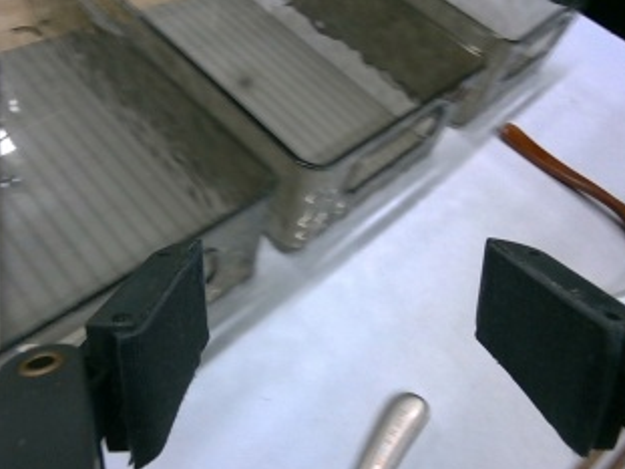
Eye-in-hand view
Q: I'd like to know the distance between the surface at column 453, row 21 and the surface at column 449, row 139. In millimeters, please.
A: 82 millimeters.
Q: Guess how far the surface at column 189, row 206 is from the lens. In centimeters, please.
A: 25.3 centimeters.
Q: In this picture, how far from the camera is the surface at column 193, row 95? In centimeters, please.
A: 21.8 centimeters.
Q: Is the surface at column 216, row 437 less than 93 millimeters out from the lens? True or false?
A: False.
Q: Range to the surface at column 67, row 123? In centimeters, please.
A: 26.7 centimeters.
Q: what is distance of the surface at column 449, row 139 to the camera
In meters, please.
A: 0.332 meters.
